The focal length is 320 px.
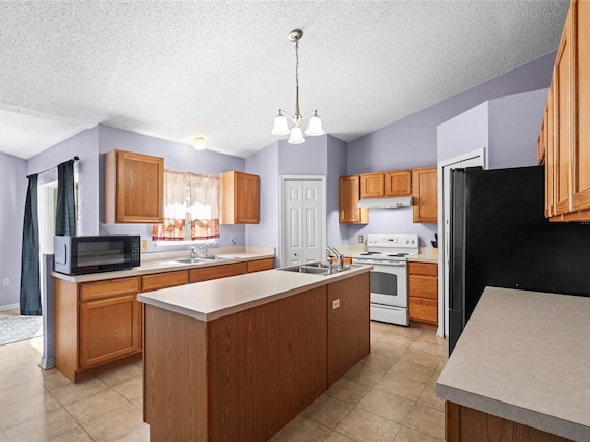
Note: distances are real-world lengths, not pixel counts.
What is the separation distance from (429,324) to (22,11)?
4790 millimetres

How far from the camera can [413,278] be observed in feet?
13.6

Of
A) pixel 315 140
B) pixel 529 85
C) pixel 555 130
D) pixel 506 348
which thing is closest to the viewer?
pixel 506 348

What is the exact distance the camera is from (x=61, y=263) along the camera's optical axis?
2.80 m

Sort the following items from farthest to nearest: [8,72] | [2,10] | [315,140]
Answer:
1. [315,140]
2. [8,72]
3. [2,10]

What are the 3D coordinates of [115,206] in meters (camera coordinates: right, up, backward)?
(-1.89, 0.15, -3.31)

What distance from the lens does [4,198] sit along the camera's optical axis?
481 centimetres

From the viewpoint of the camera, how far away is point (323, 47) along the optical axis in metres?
2.93

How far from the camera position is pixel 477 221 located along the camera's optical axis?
2.23 meters

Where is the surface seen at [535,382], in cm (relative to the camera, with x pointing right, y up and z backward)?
(63, -42, -86)

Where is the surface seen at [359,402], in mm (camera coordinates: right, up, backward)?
(481, -1353, -2410)

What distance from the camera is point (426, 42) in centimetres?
305

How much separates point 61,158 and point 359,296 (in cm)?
411

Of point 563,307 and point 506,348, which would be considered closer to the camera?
point 506,348

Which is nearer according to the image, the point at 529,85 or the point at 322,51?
the point at 322,51

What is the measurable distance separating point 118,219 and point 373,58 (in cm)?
309

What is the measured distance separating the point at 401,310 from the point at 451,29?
123 inches

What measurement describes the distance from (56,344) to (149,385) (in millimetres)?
1699

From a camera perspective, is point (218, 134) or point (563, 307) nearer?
point (563, 307)

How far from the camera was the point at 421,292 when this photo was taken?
13.4ft

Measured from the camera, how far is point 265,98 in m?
3.64

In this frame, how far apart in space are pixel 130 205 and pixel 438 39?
3.50 m

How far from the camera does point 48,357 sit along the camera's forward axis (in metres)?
2.92
